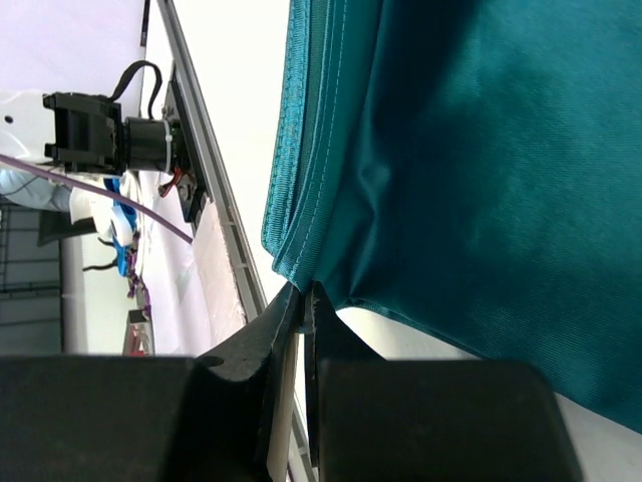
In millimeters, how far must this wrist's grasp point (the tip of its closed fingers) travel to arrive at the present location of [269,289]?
149

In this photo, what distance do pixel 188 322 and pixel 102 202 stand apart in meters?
0.489

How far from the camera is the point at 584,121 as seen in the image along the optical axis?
114mm

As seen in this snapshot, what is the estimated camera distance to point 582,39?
4.43 inches

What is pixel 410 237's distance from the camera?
0.536 ft

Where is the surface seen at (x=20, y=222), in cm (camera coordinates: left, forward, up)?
(171.2, 221.0, 14.0)

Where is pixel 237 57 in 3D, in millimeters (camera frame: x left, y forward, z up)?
(72, 335, 162)

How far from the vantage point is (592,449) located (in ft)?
0.367

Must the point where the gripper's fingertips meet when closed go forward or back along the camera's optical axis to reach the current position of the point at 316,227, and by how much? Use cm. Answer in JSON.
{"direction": "back", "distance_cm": 2.1}

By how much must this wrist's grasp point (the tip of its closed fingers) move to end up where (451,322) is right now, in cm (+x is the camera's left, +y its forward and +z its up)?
(-5.7, 0.2, -1.3)

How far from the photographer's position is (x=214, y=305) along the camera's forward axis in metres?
0.402

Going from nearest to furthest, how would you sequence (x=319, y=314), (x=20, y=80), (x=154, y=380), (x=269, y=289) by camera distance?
1. (x=154, y=380)
2. (x=319, y=314)
3. (x=269, y=289)
4. (x=20, y=80)

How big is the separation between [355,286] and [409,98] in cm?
8.0

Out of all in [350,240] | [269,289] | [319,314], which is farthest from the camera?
[269,289]

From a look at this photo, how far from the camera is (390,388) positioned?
1.24 inches

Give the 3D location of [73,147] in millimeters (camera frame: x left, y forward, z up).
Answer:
(254, 399, 102)

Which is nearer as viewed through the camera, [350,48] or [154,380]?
[154,380]

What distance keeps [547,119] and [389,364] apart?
12.1cm

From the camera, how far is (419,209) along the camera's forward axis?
0.160 meters

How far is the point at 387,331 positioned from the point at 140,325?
0.750 metres

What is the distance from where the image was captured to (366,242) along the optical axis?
167 mm

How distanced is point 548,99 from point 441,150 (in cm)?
4.0

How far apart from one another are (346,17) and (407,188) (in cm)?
6.9

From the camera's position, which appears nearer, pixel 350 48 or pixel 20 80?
pixel 350 48

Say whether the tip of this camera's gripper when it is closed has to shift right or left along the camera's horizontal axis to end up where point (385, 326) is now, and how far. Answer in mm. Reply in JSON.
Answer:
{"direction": "right", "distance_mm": 37}

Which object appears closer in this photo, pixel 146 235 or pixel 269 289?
pixel 269 289

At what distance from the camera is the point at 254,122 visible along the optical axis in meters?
0.307
